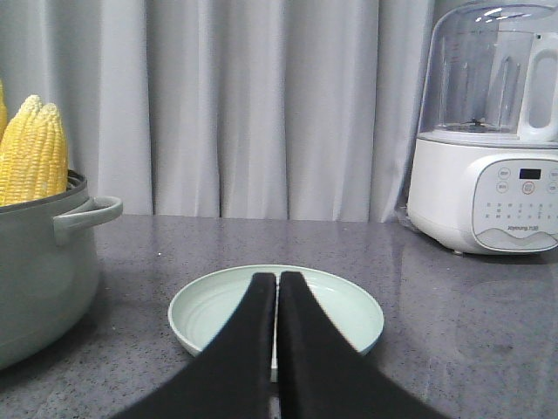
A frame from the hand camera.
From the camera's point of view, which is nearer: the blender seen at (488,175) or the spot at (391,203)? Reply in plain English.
Of the two, the blender seen at (488,175) and the spot at (391,203), the one nearest the camera is the blender seen at (488,175).
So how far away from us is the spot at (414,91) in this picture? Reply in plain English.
The distance from the camera to the spot at (414,91) is 30in.
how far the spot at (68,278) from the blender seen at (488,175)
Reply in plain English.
Measured in 3D, the distance from the spot at (68,278) to the blender seen at (488,175) is 20in.
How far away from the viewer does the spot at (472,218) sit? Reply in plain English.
The spot at (472,218) is at a depth of 24in.
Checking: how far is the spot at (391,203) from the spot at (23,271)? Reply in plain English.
The segment joining the spot at (391,203) and the spot at (23,271) has a length of 25in.
